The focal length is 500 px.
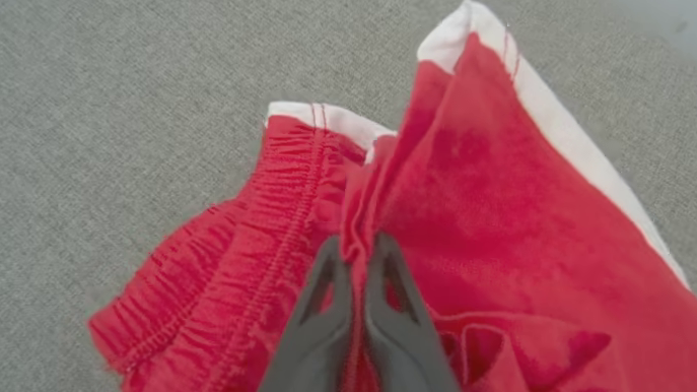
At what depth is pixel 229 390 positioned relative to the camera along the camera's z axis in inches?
4.62

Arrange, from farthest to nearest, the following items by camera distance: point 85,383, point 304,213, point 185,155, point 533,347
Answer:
point 185,155
point 85,383
point 304,213
point 533,347

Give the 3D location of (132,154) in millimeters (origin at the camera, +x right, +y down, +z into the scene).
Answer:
(-80, -15, 189)

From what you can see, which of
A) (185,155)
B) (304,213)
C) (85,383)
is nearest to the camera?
(304,213)

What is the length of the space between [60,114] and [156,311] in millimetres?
99

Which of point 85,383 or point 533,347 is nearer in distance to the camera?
point 533,347

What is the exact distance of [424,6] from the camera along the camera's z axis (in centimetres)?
22.3

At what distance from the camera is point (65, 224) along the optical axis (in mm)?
179

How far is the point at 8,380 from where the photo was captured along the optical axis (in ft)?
0.526

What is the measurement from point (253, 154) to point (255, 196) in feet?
0.156

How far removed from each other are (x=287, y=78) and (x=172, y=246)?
3.37 inches

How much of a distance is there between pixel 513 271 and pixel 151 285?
0.343 feet

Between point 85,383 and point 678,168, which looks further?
point 678,168

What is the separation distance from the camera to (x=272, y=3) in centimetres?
22.0

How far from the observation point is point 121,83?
20.2 cm

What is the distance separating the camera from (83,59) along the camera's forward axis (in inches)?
8.15

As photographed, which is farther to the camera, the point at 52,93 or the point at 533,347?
the point at 52,93

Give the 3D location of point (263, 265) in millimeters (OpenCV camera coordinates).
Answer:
(-22, 18, 131)

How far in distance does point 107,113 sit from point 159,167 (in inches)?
1.29

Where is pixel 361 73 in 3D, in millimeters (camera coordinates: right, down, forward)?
(6, -50, 204)

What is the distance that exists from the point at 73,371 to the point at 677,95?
0.262 meters

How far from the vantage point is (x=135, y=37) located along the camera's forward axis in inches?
8.33

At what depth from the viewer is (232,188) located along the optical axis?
183mm
